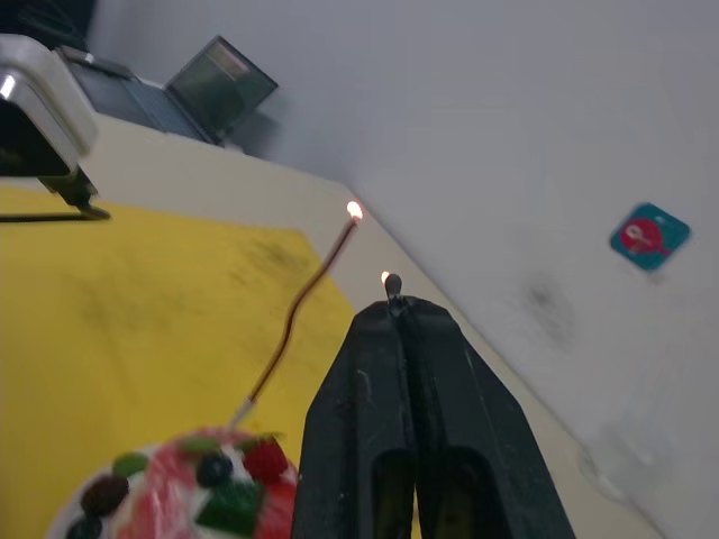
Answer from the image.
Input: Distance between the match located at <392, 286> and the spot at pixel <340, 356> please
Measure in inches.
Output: 1.5 inches
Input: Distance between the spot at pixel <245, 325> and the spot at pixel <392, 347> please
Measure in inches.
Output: 13.2 inches
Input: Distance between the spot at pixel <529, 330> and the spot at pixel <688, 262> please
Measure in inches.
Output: 8.5 inches
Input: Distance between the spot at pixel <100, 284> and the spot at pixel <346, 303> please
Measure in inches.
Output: 10.3 inches
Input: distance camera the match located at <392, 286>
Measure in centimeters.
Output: 10.9 centimeters
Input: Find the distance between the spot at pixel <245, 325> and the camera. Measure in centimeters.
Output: 39.1 centimeters
